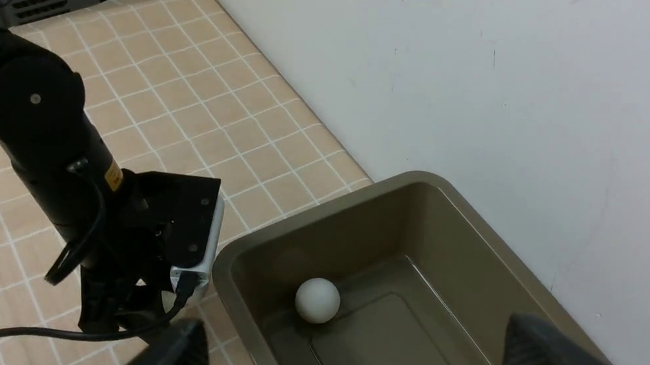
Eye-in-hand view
Q1. does point [99, 103] exceed 50 in in distance from the camera
(yes/no)
A1. no

Q2. Would you say point [3, 276] sits under 28 in away from the camera? (yes/no)
A2. yes

Q3. What's the camera depth reading for point [40, 126]? Give it in inches. Digits only.
A3. 13.4

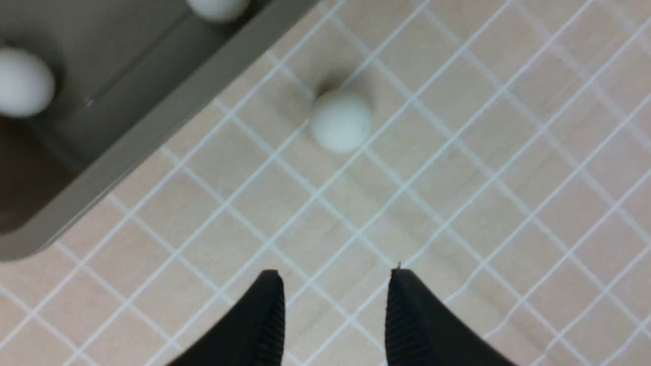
Q4. does point [636, 54] exceed 7 in in distance from the camera
(yes/no)
A4. yes

Q5. Would you say point [107, 40] sits under 20 in away from the camera? (yes/no)
A5. yes

Q6. What's the camera depth reading for point [581, 109]? Give it in inches. Digits only.
A6. 12.5

